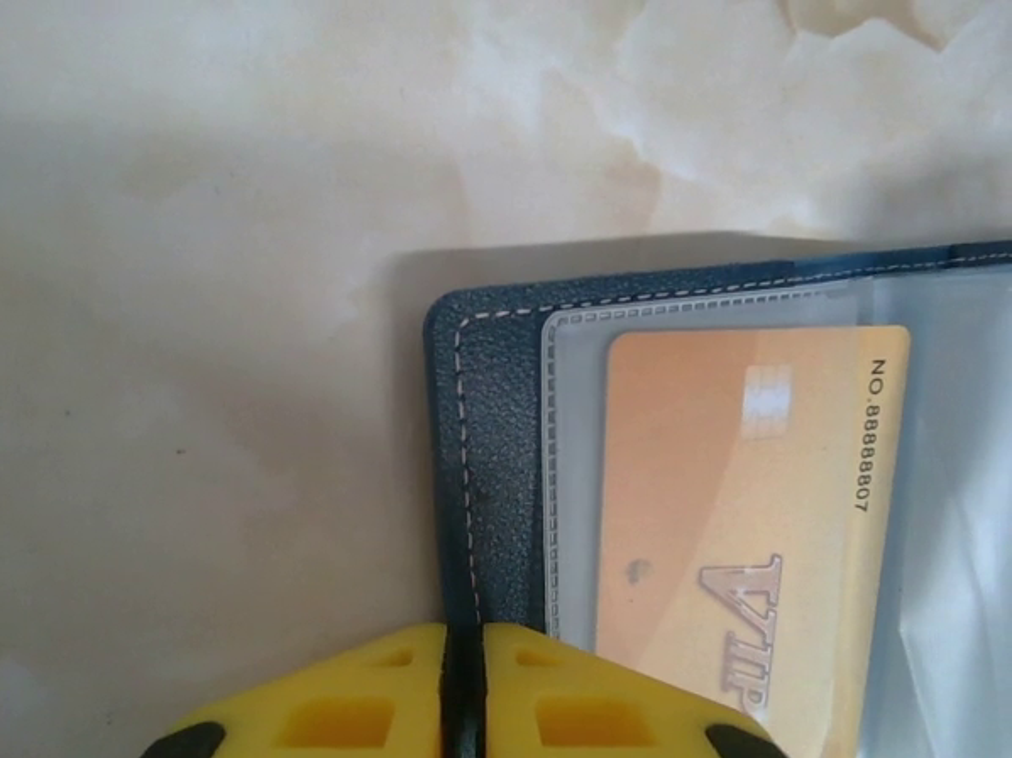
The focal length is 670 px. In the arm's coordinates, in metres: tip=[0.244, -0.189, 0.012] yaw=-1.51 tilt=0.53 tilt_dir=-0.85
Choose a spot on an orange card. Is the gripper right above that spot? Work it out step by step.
Orange card: at (725, 525)
Going straight down, the gripper lands at: (462, 651)
Offset right in the image ≈ 0.045 m
Offset up in the image ≈ 0.013 m
Image right, in the arm's axes = (cos(yaw), sin(yaw)) = (cos(-1.51), sin(-1.51)) = (0.061, -0.998)
Image up, in the arm's axes = (-sin(yaw), cos(yaw)) = (0.998, 0.061)
Move = offset right × image right + offset up × image up = 0.045 × (0.061, -0.998) + 0.013 × (0.998, 0.061) = (0.016, -0.044) m
Goal = tip + move = (0.244, -0.189) + (0.016, -0.044) = (0.260, -0.233) m
Distance to move = √(0.016² + (-0.044)²) = 0.047 m
Lined up (within 0.02 m)? 0.047 ≥ 0.02, so no
